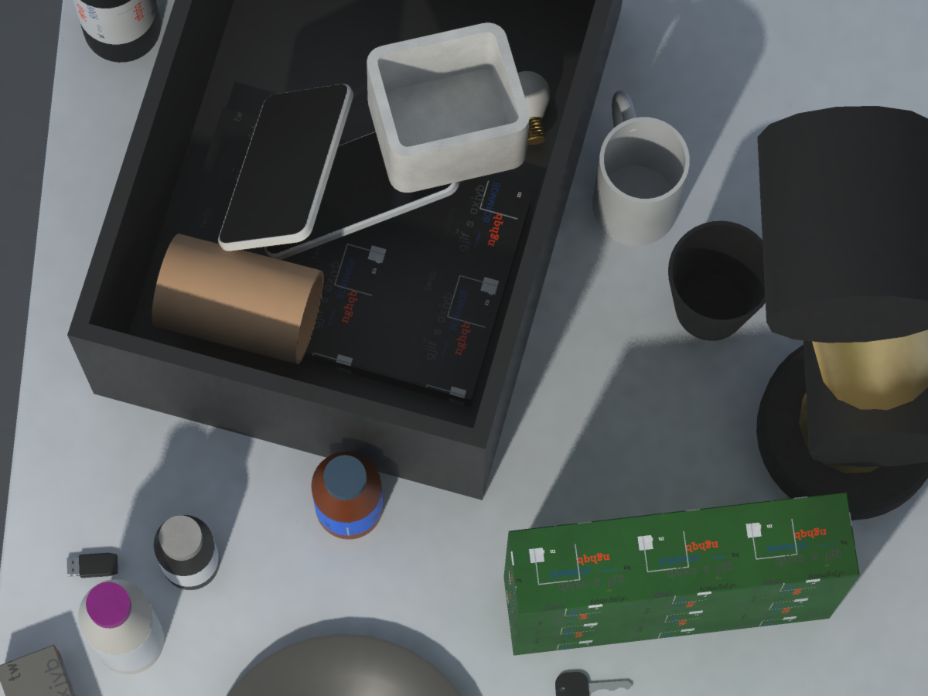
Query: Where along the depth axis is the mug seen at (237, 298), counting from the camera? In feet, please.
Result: 7.2 ft
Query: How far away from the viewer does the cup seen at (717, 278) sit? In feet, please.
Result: 7.7 ft
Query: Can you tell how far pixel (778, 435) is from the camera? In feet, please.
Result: 7.5 ft
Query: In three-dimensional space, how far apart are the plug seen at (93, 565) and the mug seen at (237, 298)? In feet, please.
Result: 0.8 ft
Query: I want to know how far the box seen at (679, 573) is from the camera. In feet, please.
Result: 6.9 ft
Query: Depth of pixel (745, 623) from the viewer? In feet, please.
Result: 7.4 ft
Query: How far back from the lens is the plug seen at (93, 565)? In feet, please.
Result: 7.5 ft
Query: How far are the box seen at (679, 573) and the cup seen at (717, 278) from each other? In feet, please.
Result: 1.0 ft
